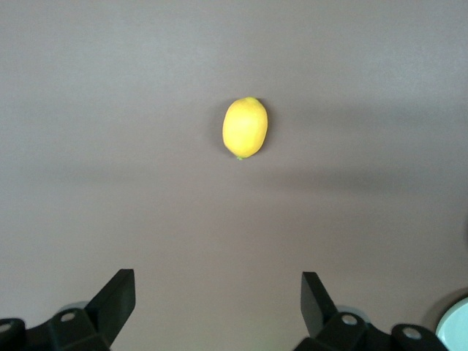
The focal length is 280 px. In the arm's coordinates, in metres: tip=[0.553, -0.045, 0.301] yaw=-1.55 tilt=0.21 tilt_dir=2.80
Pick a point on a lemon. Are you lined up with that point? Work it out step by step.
Lemon: at (246, 120)
Going straight down, the gripper lands at: (243, 164)
Error right in the image ≈ 0.007 m
Error up in the image ≈ 0.075 m
Image right, in the arm's axes = (cos(yaw), sin(yaw)) = (cos(-1.55), sin(-1.55)) = (0.021, -1.000)
Image up, in the arm's axes = (-sin(yaw), cos(yaw)) = (1.000, 0.021)
Move = error right × image right + error up × image up = 0.007 × (0.021, -1.000) + 0.075 × (1.000, 0.021) = (0.075, -0.005) m
Target = tip + move = (0.553, -0.045) + (0.075, -0.005) = (0.628, -0.050) m
Length of the move = √(0.075² + (-0.005)²) = 0.075 m
Lined up (within 0.02 m)? 0.075 ≥ 0.02, so no
